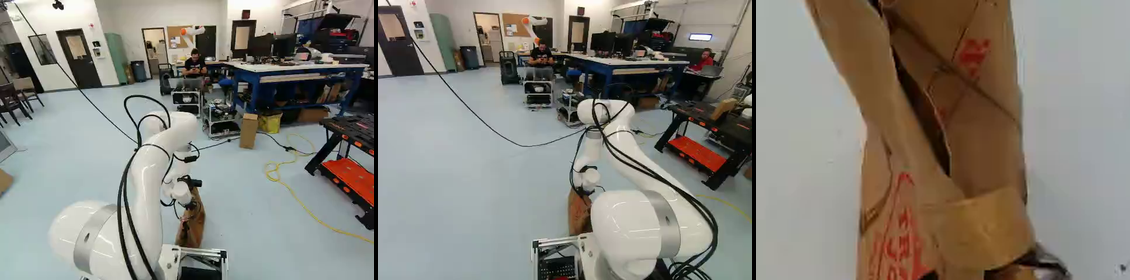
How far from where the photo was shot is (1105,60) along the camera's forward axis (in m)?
0.441

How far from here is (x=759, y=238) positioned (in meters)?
0.388

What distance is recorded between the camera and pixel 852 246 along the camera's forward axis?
0.390 metres

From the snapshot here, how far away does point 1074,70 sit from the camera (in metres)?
0.438

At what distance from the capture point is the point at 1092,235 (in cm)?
40.4

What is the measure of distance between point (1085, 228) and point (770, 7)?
45.7 centimetres

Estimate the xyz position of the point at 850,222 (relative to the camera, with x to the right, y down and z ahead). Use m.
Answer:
(-0.113, 0.100, 0.396)

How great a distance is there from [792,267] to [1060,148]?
360mm

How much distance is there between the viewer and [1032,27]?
0.444m

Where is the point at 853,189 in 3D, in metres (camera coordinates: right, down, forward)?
(-0.109, 0.060, 0.407)

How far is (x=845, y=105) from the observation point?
42.1cm

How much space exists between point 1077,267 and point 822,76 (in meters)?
0.386

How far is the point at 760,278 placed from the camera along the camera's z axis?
14.95 inches

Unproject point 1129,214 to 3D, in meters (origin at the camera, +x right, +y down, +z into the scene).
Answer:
(0.231, 0.092, 0.410)

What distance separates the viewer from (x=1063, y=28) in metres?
0.446
